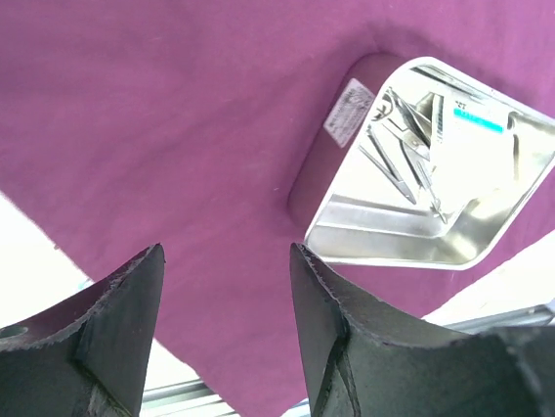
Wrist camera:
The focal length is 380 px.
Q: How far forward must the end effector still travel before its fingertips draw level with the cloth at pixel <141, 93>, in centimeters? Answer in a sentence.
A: The fingertips would draw level with the cloth at pixel <141, 93> after a forward move of 10.5 cm.
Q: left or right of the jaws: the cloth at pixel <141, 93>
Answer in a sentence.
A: To reach the cloth at pixel <141, 93>, the hand has to go left.
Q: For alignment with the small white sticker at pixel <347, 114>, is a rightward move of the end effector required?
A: Yes
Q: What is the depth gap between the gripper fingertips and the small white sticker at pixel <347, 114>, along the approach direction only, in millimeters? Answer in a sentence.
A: Only counting the approach direction, the small white sticker at pixel <347, 114> is forward of the fingertip plane by 125 mm.
